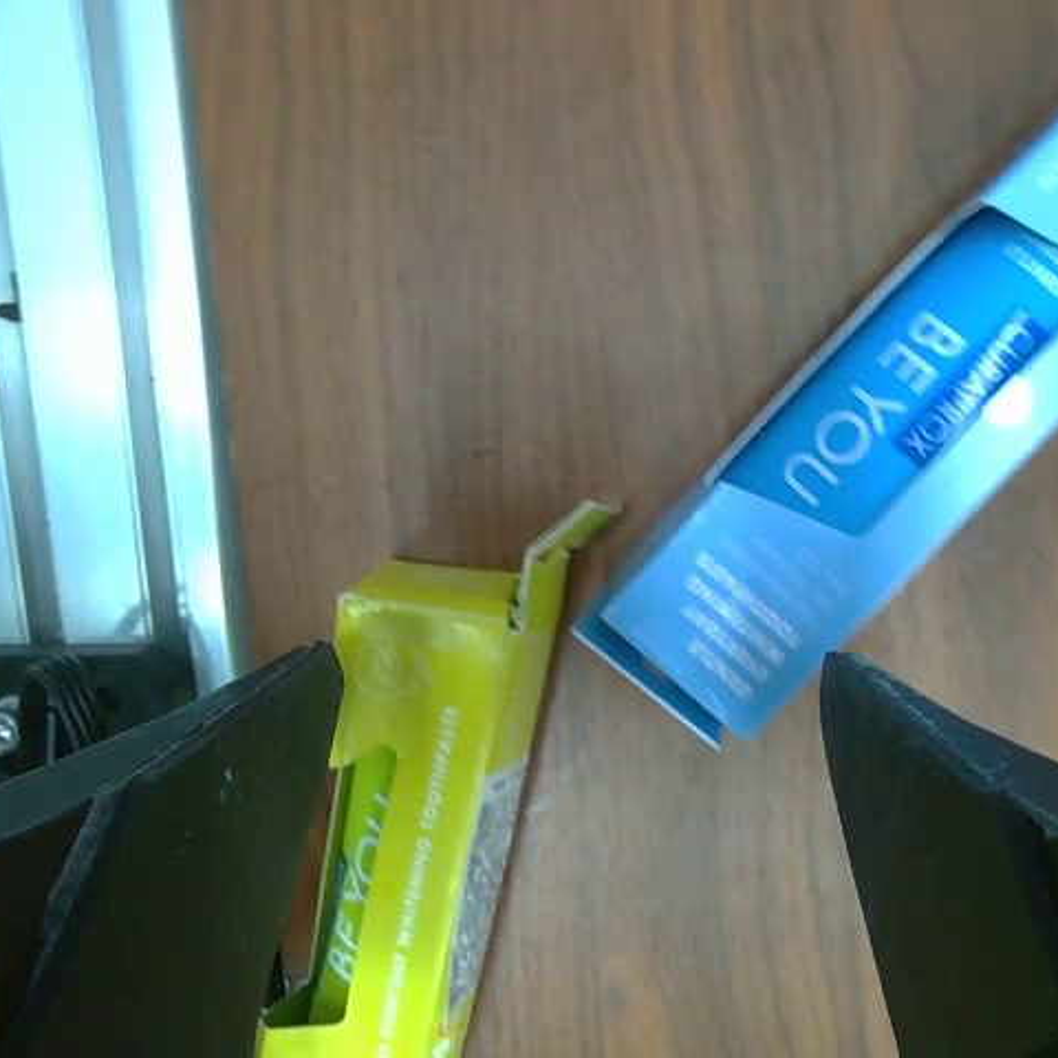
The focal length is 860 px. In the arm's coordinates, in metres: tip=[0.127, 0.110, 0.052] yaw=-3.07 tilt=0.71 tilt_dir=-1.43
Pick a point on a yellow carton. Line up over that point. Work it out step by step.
Yellow carton: pixel (422, 816)
Spot straight below the gripper: (588, 638)
Error right in the image ≈ -0.030 m
Error up in the image ≈ -0.032 m
Image right, in the arm's axes = (cos(yaw), sin(yaw)) = (cos(-3.07), sin(-3.07)) = (-0.997, -0.072)
Image up, in the arm's axes = (-sin(yaw), cos(yaw)) = (0.072, -0.997)
Move = error right × image right + error up × image up = -0.030 × (-0.997, -0.072) + (-0.032) × (0.072, -0.997) = (0.028, 0.034) m
New position = tip + move = (0.127, 0.110) + (0.028, 0.034) = (0.155, 0.144) m
Length of the move = √(0.028² + 0.034²) = 0.044 m
Lined up to begin with (within 0.02 m)? 0.044 ≥ 0.02, so no
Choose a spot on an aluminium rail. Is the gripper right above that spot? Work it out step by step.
Aluminium rail: pixel (58, 331)
Spot straight below the gripper: (588, 638)
Error right in the image ≈ -0.119 m
Error up in the image ≈ 0.063 m
Image right, in the arm's axes = (cos(yaw), sin(yaw)) = (cos(-3.07), sin(-3.07)) = (-0.997, -0.072)
Image up, in the arm's axes = (-sin(yaw), cos(yaw)) = (0.072, -0.997)
Move = error right × image right + error up × image up = -0.119 × (-0.997, -0.072) + 0.063 × (0.072, -0.997) = (0.123, -0.054) m
New position = tip + move = (0.127, 0.110) + (0.123, -0.054) = (0.250, 0.056) m
Length of the move = √(0.123² + (-0.054)²) = 0.134 m
Lined up (within 0.02 m)? 0.134 ≥ 0.02, so no
